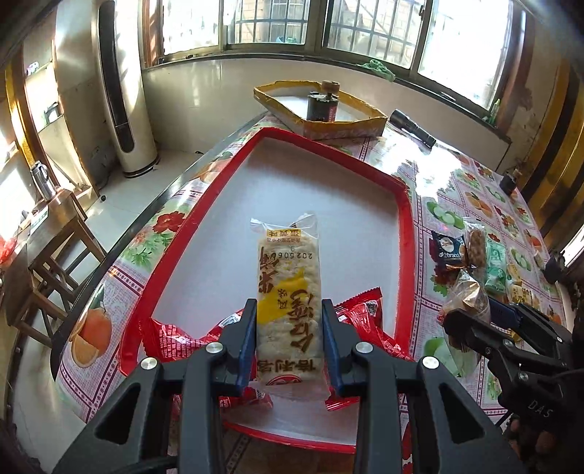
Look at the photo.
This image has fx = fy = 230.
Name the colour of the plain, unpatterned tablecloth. It isn't plain; it has a colourful fruit and flower pattern.
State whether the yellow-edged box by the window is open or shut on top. Open
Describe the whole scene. A black two-fingered gripper holds a long clear packet of pale food over a white tray with a red rim, where red shiny packets lie. The tray sits on a table with a fruit and flower patterned cloth, with more snack packets on the right and a yellow-edged box behind. Windows line the far wall, and wooden seating stands on the left.
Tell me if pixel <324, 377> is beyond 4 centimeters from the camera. Yep
